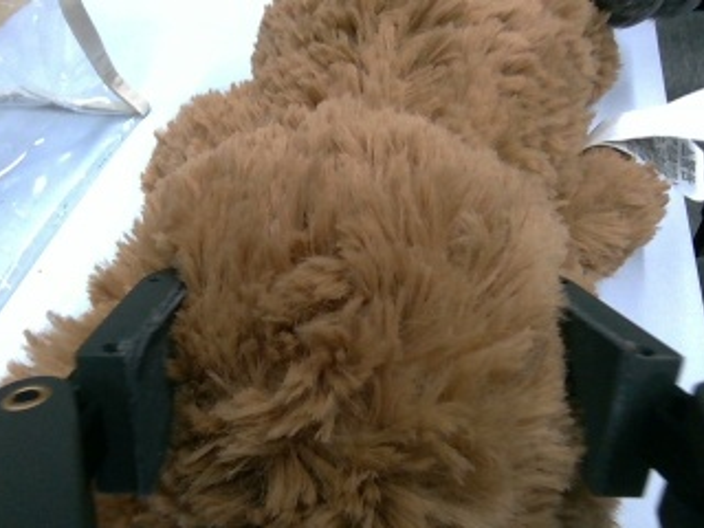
The distance between the lens and the surface at (287, 71) is 5.8 inches.
The camera is separated from the surface at (40, 137) by 11.6 inches.
The distance of the surface at (328, 280) from the surface at (163, 104) is about 11.2 inches.
Measured point to point, the surface at (487, 42) and the surface at (447, 377) are 4.1 inches apart.
